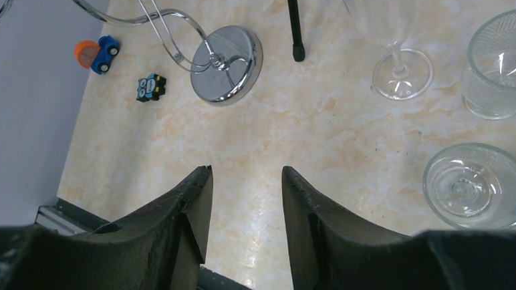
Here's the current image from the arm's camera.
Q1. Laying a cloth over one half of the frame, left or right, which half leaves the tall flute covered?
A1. right

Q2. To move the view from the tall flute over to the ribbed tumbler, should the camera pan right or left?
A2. right

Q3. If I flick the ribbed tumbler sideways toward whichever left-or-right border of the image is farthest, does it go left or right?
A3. left

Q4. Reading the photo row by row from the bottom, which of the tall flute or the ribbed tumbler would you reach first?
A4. the ribbed tumbler

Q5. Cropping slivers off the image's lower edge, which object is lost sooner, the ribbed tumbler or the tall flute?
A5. the ribbed tumbler

